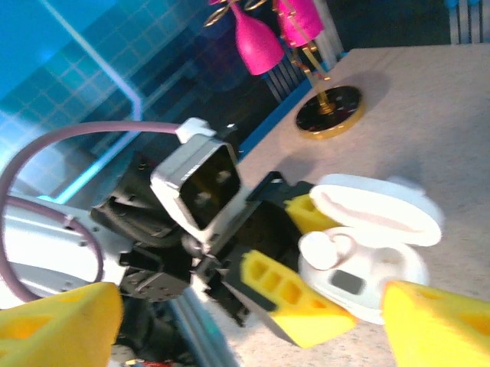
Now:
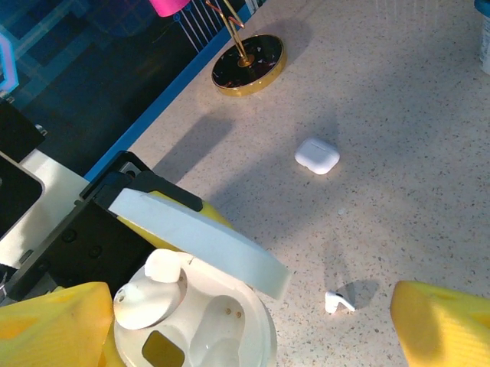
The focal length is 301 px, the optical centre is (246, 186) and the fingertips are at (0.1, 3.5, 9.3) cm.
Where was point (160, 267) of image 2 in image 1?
[316, 241]
